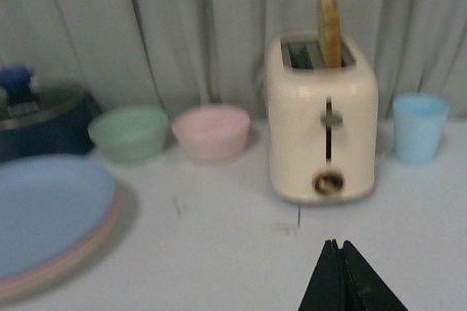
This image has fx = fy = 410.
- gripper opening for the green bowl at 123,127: 113 mm
